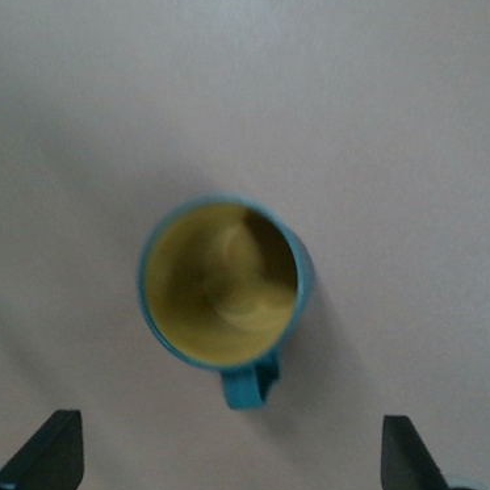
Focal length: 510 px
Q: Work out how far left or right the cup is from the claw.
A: Left by 0.016 meters
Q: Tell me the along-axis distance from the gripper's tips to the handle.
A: Approximately 0.085 meters
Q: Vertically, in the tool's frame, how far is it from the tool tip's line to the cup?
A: Up by 0.034 meters
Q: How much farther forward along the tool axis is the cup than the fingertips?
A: Approximately 0.171 meters
